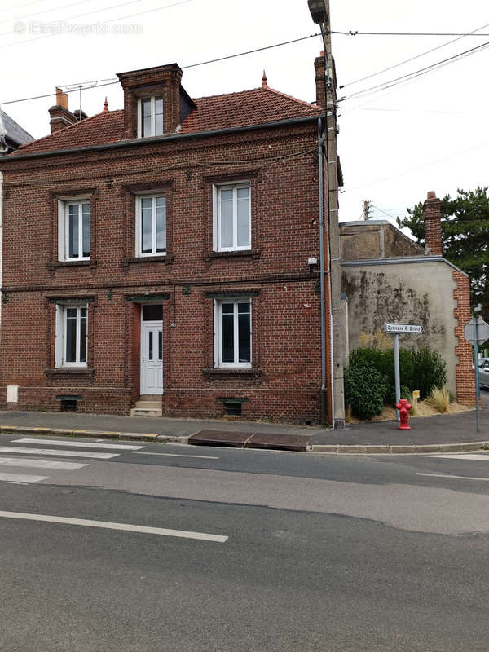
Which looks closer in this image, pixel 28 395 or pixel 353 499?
pixel 353 499

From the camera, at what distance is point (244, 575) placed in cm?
390

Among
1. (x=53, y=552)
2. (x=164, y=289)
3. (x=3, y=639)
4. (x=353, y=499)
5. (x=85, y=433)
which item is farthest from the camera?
(x=164, y=289)

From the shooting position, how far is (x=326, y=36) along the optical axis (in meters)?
11.6

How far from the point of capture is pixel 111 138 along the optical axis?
578 inches

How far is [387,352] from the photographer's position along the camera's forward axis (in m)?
14.8

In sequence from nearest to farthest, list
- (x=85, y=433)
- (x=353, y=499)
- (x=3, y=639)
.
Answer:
(x=3, y=639) → (x=353, y=499) → (x=85, y=433)

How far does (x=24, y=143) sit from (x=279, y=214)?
10.1 meters

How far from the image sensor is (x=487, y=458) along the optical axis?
9016 mm

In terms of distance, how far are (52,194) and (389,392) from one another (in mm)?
11380

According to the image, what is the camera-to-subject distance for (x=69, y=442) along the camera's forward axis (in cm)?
1039

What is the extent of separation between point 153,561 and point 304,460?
495 centimetres

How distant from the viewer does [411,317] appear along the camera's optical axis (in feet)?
52.3

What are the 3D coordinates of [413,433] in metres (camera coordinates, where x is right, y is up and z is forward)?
(3.74, -2.39, 11.07)

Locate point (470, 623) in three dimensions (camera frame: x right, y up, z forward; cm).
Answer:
(146, -193, 324)

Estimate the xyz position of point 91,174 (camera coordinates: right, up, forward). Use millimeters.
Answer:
(-4428, 4405, 14492)

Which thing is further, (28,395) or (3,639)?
(28,395)

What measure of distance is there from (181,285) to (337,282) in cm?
442

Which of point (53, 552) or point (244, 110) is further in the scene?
point (244, 110)

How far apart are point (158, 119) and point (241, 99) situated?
2526mm

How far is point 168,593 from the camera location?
3602 mm

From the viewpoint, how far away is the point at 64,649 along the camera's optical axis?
2.92 metres

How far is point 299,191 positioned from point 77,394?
27.2ft
